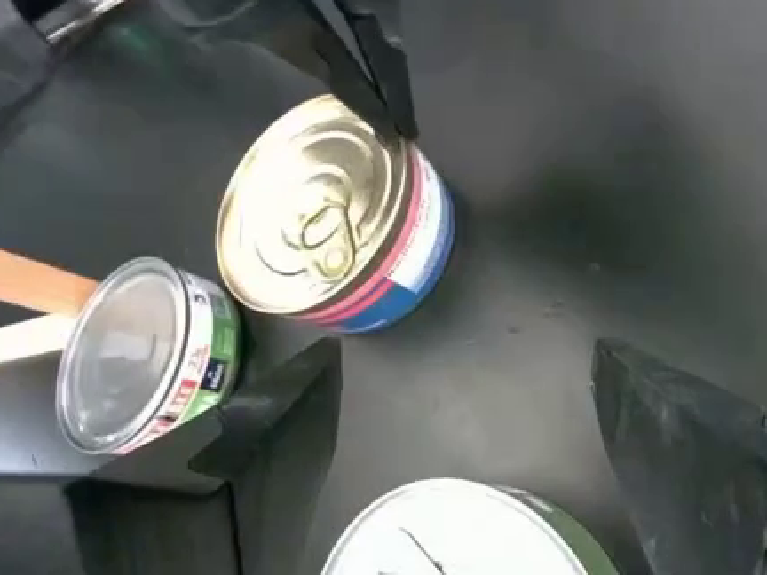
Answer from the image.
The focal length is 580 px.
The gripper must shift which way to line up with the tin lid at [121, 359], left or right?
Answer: For the tin lid at [121, 359], it's left.
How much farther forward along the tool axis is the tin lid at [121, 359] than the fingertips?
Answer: 0.119 metres.
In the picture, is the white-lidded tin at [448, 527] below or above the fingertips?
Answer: In the picture, the white-lidded tin at [448, 527] is below the fingertips.
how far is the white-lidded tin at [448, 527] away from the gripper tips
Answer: Roughly 0.066 metres.
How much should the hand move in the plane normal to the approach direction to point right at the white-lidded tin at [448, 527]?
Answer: Move the gripper 0.003 metres left and 0.062 metres down.
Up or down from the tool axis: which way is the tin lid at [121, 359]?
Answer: To aim directly at the tin lid at [121, 359], the end effector must shift, in its own frame, down.
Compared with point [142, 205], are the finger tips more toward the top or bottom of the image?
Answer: The finger tips are closer to the bottom edge than point [142, 205].
